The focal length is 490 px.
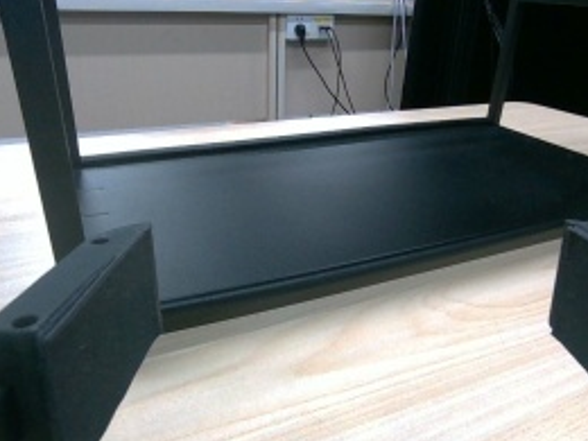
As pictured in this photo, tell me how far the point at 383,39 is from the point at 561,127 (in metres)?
1.325

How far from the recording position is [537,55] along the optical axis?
3.969 ft

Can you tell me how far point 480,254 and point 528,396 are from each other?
0.088 meters

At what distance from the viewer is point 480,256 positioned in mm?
237

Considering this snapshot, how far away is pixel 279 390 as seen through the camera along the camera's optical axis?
16.1 centimetres

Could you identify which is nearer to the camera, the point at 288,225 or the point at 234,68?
the point at 288,225

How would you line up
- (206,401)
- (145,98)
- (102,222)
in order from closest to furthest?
(206,401), (102,222), (145,98)

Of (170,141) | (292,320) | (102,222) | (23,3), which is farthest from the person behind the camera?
(170,141)

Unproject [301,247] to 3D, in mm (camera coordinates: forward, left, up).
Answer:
(229, -4, -12)

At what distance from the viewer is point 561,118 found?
0.499 m

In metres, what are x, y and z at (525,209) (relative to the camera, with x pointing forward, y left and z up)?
(0.274, -0.133, 0.007)

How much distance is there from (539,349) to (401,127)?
24.9 cm

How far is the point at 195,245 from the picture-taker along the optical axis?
0.228 m

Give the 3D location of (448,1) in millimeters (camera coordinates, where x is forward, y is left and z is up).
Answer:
(1332, -431, 610)

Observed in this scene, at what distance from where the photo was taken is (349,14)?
1598 millimetres

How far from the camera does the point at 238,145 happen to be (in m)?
0.341

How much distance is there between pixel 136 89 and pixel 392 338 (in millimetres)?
1406

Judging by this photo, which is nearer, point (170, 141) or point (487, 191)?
point (487, 191)

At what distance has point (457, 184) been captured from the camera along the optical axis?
0.306 m

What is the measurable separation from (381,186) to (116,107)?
130.7cm

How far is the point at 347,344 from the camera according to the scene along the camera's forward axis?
18.2 cm

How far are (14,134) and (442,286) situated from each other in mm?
1442
